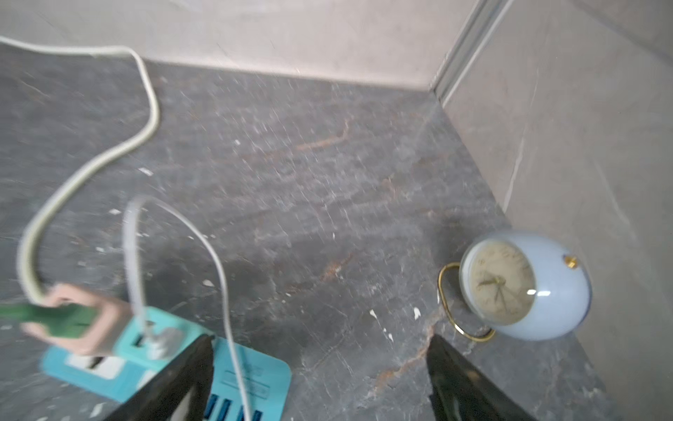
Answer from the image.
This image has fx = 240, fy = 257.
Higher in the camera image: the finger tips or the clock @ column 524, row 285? the clock @ column 524, row 285
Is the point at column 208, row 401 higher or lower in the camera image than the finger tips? lower
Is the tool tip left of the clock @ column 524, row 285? yes
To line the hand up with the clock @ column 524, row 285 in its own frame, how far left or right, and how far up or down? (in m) right 0.168 / down 0.053
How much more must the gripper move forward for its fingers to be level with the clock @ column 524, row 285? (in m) 0.090
